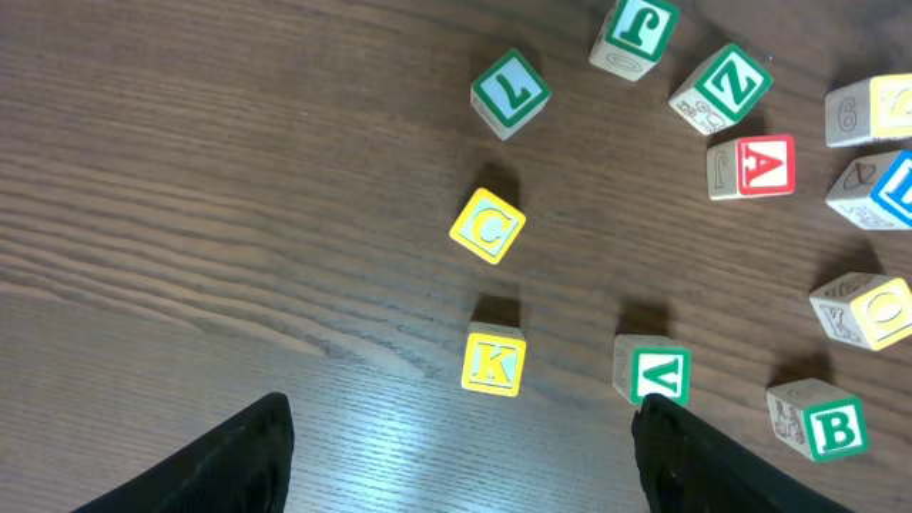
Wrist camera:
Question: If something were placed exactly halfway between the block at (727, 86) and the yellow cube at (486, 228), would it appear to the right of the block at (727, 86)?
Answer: no

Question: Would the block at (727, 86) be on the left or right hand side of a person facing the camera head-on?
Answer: left

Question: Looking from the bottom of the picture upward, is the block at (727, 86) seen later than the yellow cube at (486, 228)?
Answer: yes

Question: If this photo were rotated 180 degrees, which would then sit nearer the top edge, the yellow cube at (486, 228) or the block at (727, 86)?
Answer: the yellow cube

